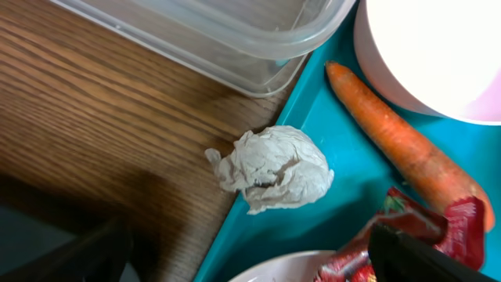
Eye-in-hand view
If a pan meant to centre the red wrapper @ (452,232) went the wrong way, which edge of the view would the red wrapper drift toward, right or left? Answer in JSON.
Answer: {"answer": "right"}
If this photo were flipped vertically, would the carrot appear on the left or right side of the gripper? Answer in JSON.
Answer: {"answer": "right"}
